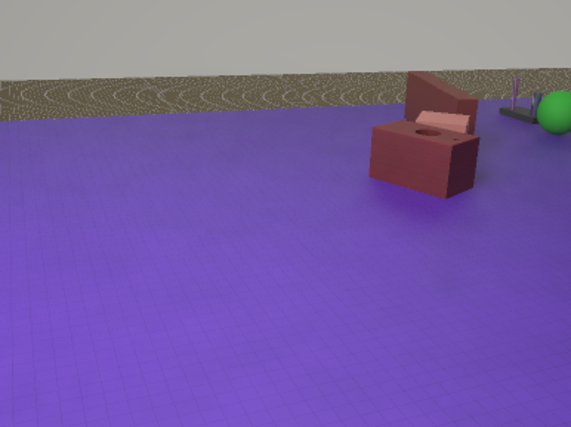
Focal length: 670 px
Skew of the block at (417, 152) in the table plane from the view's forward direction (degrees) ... 46 deg
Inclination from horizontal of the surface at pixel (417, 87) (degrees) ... 89 deg
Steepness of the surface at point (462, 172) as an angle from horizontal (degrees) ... 90 deg
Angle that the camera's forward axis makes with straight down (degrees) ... 69 deg
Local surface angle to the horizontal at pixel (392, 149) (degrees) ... 90 deg
